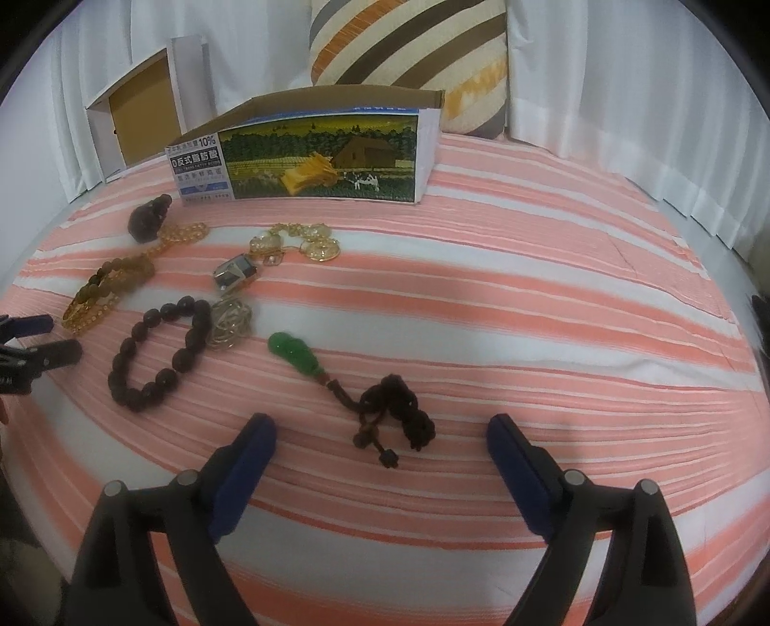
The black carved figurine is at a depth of 20.8 centimeters.
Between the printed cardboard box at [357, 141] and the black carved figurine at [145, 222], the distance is 22.0 centimeters.
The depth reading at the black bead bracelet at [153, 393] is 11.4 centimeters.
